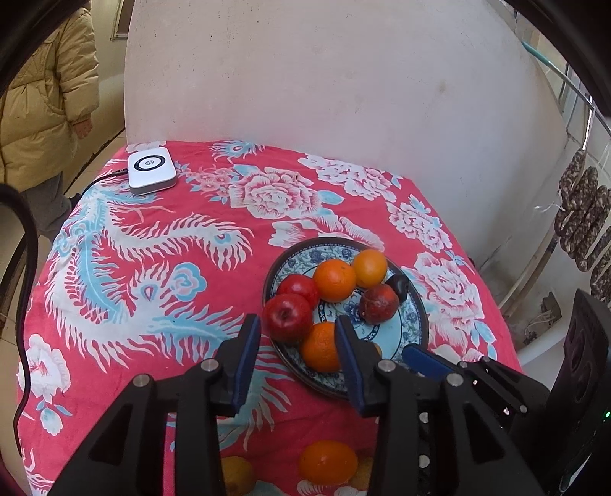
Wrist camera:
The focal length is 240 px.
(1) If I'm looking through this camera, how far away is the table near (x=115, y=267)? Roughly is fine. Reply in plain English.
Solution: Around 16 centimetres.
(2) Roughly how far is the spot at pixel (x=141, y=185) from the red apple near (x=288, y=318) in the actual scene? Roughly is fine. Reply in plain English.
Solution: The distance is about 22 centimetres.
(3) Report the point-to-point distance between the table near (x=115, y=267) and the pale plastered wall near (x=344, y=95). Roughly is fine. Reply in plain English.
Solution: Just about 38 centimetres.
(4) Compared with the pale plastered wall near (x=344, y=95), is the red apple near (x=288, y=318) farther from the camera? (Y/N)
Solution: N
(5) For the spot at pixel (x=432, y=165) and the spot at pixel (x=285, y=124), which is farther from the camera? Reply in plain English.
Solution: The spot at pixel (x=432, y=165), by depth.
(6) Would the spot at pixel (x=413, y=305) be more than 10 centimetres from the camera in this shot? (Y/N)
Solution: Y
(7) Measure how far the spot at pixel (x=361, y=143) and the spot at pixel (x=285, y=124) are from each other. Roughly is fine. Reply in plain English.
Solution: The distance is about 14 centimetres.
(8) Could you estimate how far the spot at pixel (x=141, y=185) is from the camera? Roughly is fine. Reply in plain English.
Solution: I'd say 21 centimetres.
